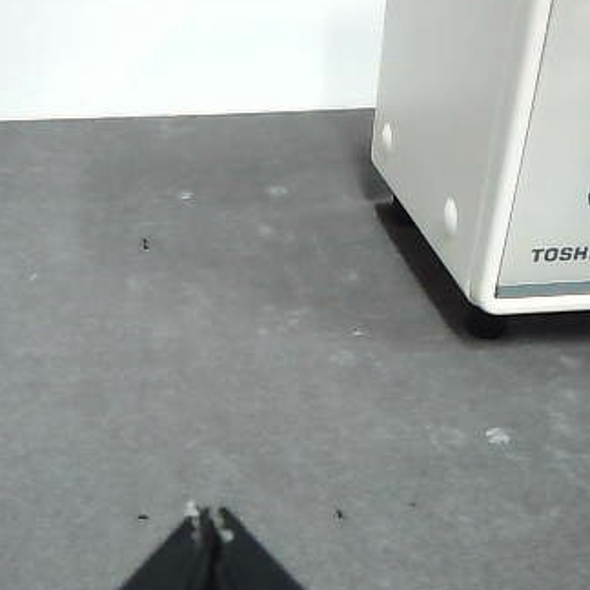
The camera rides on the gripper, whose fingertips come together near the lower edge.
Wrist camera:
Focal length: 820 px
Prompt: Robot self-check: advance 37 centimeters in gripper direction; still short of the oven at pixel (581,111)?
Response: No

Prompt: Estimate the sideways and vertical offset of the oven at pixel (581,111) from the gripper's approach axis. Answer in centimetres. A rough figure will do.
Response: Right by 15 centimeters, up by 5 centimeters

